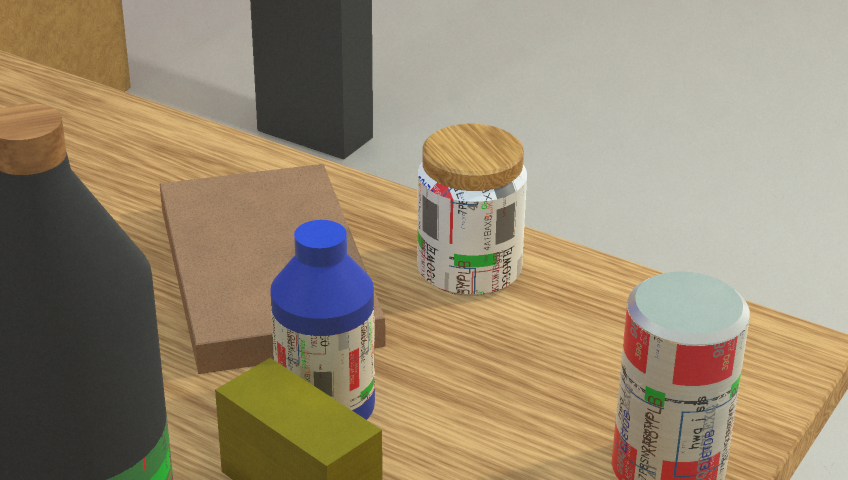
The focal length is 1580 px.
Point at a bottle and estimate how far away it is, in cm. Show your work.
Location: (326, 317)
Opposite edges: (272, 321), (373, 319)
Size in the image = sqrt((373 - 272)^2 + (321 - 319)^2) = 101 px
Real size ≈ 5.9 cm
Distance from the camera = focal length * real size / size in the image = 1580 * 5.9 / 101 = 92.3 cm
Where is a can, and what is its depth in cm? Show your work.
Location: (679, 378)
Opposite edges: (620, 372), (739, 384)
Size in the image = sqrt((739 - 620)^2 + (384 - 372)^2) = 120 px
Real size ≈ 6.5 cm
Distance from the camera = focal length * real size / size in the image = 1580 * 6.5 / 120 = 85.6 cm
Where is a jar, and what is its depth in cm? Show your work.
Location: (471, 209)
Opposite edges: (470, 295), (473, 124)
Size in the image = sqrt((473 - 470)^2 + (295 - 124)^2) = 171 px
Real size ≈ 11.5 cm
Distance from the camera = focal length * real size / size in the image = 1580 * 11.5 / 171 = 106.3 cm
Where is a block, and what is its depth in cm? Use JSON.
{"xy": [291, 430], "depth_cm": 85.5}
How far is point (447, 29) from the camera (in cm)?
285.5
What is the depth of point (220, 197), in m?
1.12
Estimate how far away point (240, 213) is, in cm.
110.7
